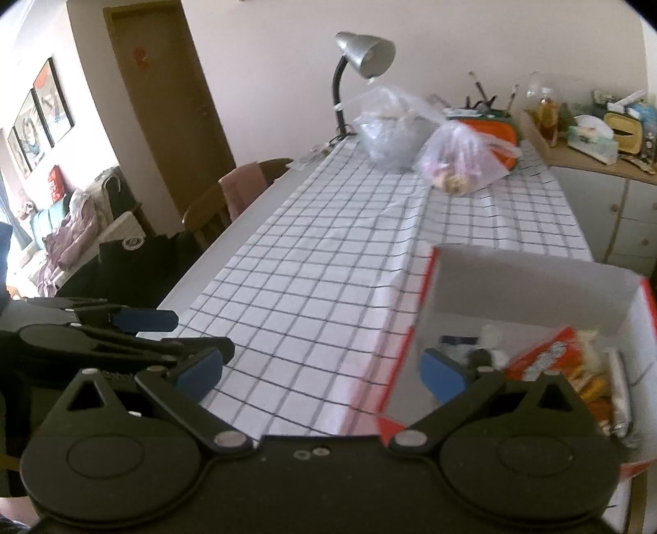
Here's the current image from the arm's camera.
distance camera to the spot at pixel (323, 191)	75.1 cm
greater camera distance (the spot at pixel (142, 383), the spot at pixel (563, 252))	the spot at pixel (563, 252)
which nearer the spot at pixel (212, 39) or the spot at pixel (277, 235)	the spot at pixel (277, 235)
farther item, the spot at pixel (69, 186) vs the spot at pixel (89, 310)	the spot at pixel (69, 186)
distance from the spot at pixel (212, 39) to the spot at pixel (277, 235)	104.4 cm
